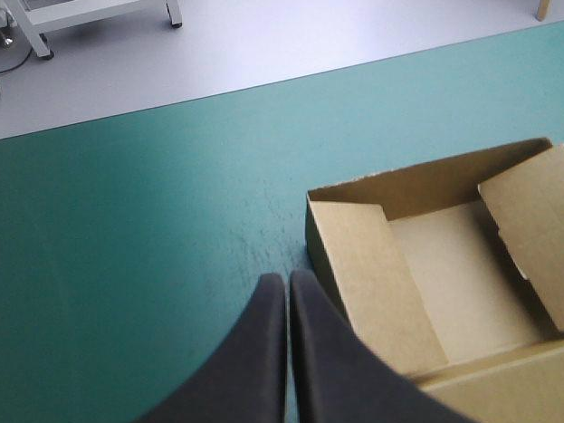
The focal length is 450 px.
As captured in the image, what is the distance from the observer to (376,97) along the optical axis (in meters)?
0.669

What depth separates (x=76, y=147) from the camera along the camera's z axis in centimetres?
63.5

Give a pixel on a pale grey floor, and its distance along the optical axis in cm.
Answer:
[268, 39], 187.3 cm

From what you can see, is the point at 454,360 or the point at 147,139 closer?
the point at 454,360

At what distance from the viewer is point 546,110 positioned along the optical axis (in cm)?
64.6

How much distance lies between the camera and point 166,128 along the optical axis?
648 mm

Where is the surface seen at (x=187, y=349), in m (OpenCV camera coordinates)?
(-0.102, 0.148, 0.494)

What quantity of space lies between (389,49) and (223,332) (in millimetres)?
1631

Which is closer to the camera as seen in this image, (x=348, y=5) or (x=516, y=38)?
(x=516, y=38)

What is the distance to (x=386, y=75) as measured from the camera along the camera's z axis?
690 millimetres

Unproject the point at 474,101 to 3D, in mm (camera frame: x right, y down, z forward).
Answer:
(284, -162, 658)

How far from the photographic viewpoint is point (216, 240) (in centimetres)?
55.7

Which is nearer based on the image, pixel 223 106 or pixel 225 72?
pixel 223 106

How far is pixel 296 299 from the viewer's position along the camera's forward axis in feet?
0.333

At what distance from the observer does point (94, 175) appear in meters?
0.610

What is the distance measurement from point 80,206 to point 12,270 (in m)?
0.106

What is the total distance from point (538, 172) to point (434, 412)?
48.2 centimetres

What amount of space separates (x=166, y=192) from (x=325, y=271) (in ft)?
0.839
